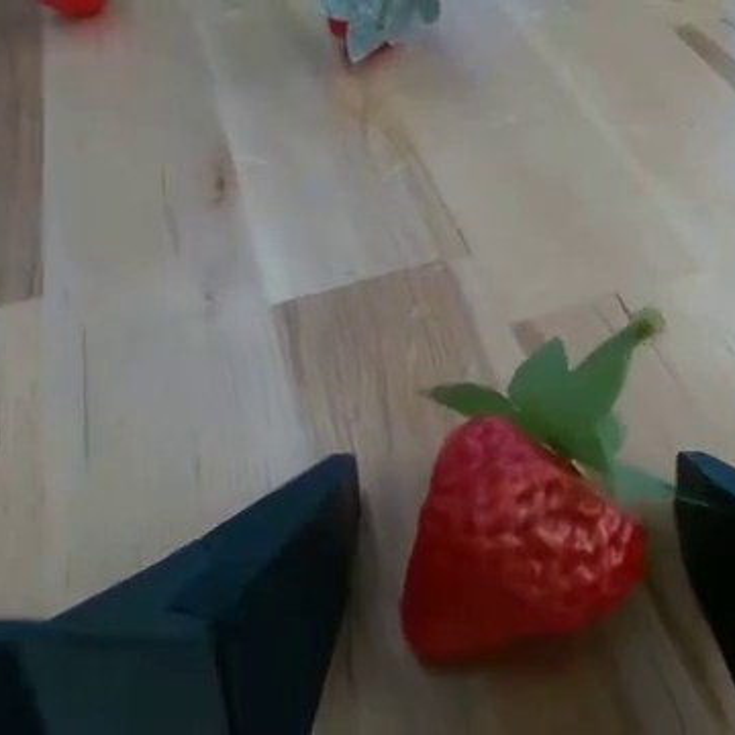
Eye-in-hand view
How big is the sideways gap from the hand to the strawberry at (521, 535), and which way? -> About 0.3 centimeters to the left.
